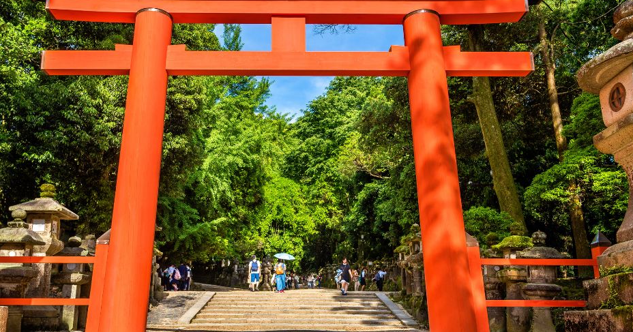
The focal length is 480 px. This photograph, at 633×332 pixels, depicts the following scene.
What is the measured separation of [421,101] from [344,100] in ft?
80.9

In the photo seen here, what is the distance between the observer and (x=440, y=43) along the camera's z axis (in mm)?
5644

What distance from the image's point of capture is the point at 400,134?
49.4 ft

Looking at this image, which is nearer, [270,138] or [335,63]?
[335,63]

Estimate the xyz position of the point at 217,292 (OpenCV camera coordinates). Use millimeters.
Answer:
(-2996, 3837, 14643)

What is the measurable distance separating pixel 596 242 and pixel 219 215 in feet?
51.6

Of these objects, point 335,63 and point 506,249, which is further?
point 506,249

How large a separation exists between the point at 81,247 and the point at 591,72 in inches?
317

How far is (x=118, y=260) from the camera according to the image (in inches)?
183

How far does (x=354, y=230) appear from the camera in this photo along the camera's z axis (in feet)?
81.8

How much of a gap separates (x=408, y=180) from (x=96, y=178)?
32.2 ft

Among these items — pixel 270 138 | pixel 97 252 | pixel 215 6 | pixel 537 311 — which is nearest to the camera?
pixel 97 252

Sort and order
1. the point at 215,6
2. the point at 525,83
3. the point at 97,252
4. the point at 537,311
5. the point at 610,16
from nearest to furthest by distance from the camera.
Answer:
1. the point at 97,252
2. the point at 215,6
3. the point at 537,311
4. the point at 610,16
5. the point at 525,83

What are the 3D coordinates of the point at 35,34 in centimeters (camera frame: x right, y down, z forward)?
(-827, -387, 1370)

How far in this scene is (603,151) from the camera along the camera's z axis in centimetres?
439

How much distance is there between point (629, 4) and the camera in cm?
423

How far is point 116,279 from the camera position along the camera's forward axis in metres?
4.59

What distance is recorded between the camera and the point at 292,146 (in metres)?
29.8

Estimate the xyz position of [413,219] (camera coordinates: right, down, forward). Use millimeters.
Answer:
(3381, 1893, 17391)

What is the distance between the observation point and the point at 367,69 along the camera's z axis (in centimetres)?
561

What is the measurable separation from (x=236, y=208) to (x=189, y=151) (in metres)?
7.25

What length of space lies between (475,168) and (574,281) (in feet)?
21.0
